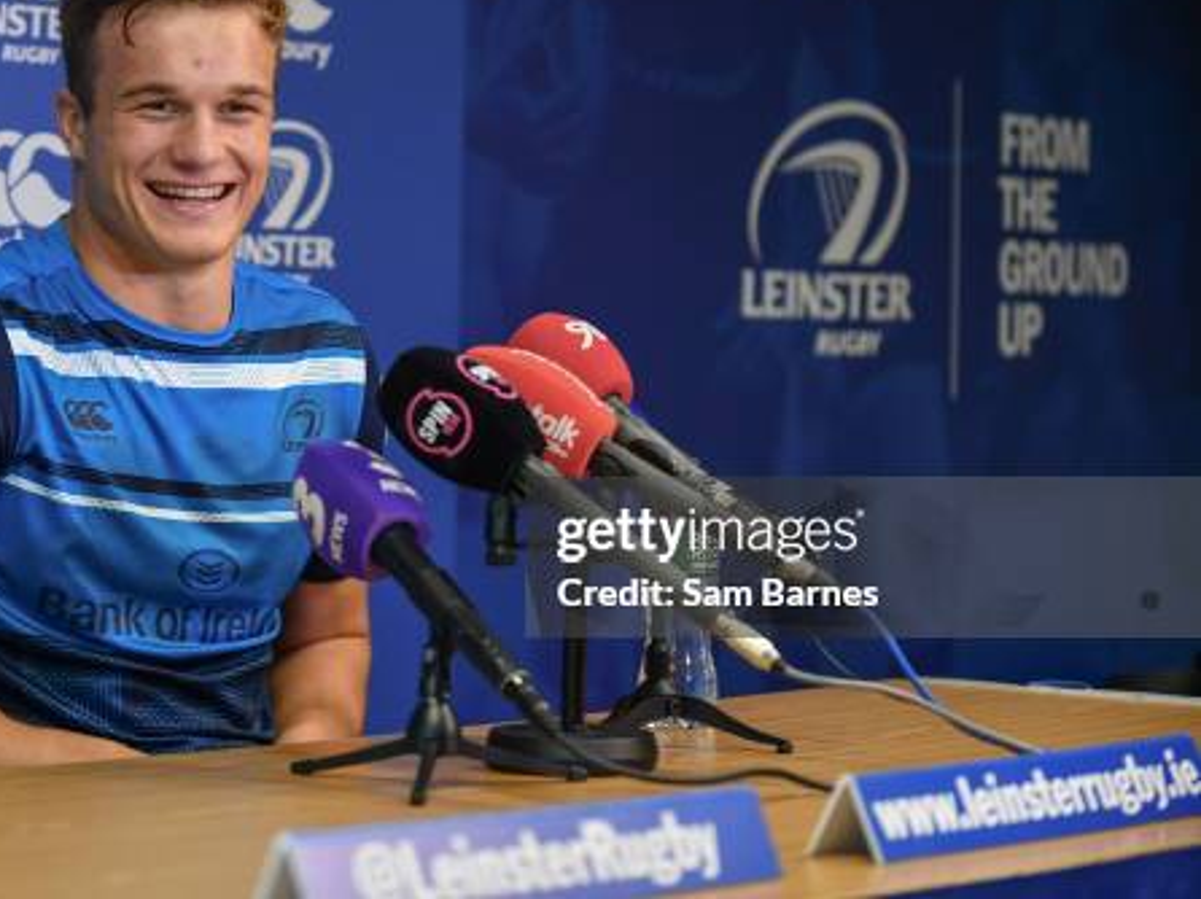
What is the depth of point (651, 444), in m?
4.791
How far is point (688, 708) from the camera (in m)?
4.895
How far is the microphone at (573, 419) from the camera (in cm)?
472.3
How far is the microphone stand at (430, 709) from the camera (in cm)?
463.8
